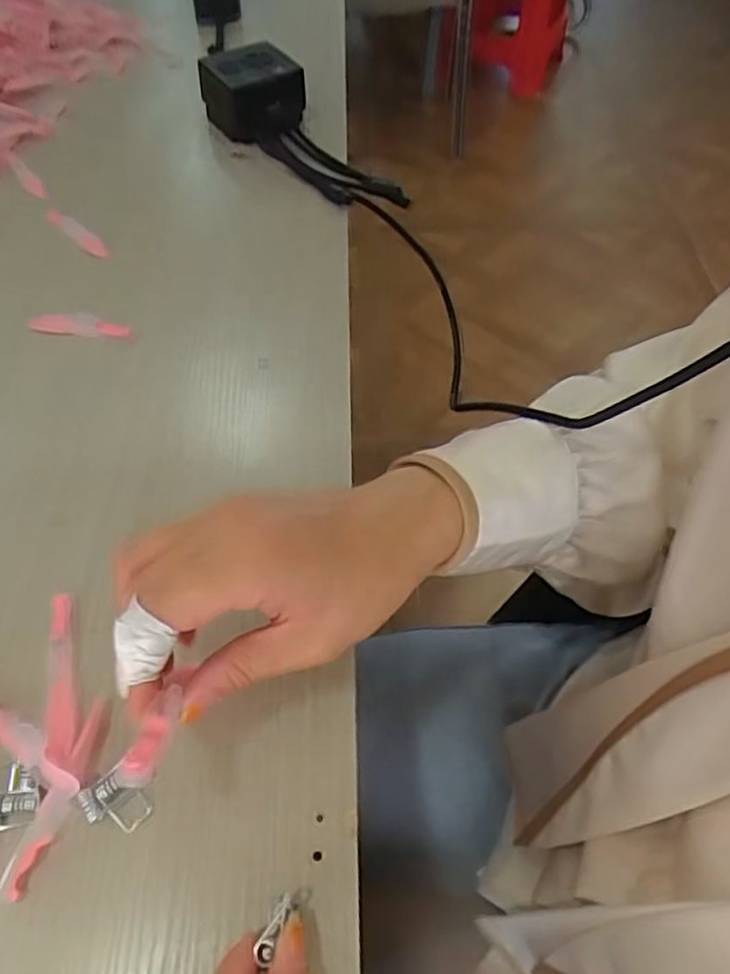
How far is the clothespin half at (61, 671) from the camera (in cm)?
29.6
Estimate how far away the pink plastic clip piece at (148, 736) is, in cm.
21.8
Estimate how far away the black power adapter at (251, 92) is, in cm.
61.4
